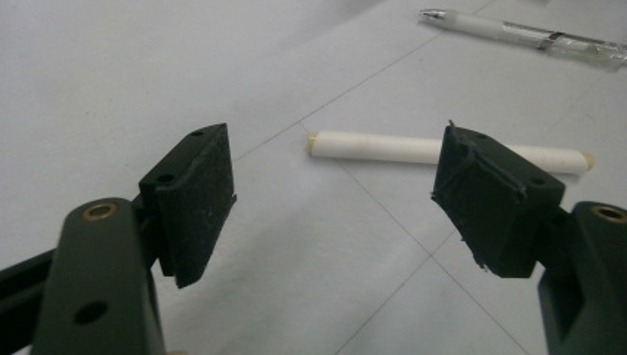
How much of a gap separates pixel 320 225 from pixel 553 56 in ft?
0.667

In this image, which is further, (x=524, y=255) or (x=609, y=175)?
(x=609, y=175)

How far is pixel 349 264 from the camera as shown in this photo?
0.442 ft

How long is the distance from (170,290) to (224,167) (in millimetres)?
59

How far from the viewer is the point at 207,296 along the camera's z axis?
0.123 metres

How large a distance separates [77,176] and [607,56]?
32.6cm

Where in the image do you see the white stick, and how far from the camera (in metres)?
[414, 148], 0.158 metres

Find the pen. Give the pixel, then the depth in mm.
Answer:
(519, 33), 213 mm

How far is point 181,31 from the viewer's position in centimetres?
19.4

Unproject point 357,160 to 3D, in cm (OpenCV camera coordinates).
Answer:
(2.3, -0.8, 16.1)

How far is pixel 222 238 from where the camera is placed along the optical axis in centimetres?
13.5

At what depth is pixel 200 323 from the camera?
0.389 ft

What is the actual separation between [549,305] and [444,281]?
6.8 cm

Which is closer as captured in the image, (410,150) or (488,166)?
(488,166)

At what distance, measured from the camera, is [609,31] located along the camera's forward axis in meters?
0.233

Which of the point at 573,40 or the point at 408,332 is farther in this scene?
the point at 573,40

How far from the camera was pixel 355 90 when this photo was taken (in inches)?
7.20

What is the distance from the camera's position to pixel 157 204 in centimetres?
7.4

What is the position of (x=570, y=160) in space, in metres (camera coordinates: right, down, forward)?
(0.129, -0.008, 0.158)
